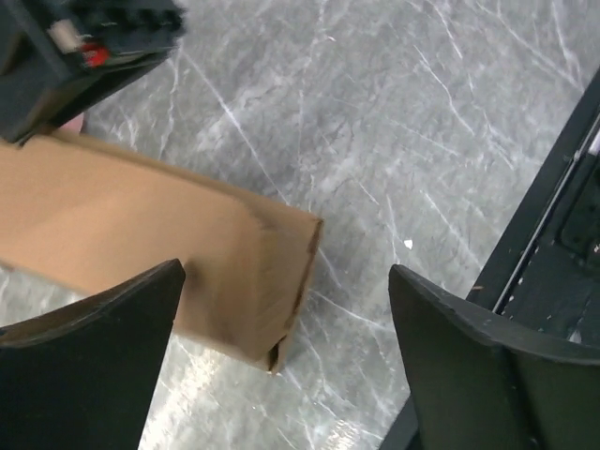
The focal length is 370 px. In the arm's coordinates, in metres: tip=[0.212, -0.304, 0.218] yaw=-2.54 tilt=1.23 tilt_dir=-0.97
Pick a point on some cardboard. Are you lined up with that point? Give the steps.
Cardboard: pixel (97, 213)
Going straight down, the gripper lands at: (285, 279)
Offset right in the image ≈ -0.086 m
Offset up in the image ≈ 0.026 m
Image right, in the arm's axes = (cos(yaw), sin(yaw)) = (cos(-2.54), sin(-2.54)) = (-0.824, -0.566)
Image up, in the arm's axes = (-sin(yaw), cos(yaw)) = (0.566, -0.824)
Move = offset right × image right + offset up × image up = -0.086 × (-0.824, -0.566) + 0.026 × (0.566, -0.824) = (0.086, 0.027) m
Goal = tip + move = (0.212, -0.304) + (0.086, 0.027) = (0.298, -0.277) m
Distance to move = √(0.086² + 0.027²) = 0.090 m
Lined up (within 0.02 m)? 0.090 ≥ 0.02, so no
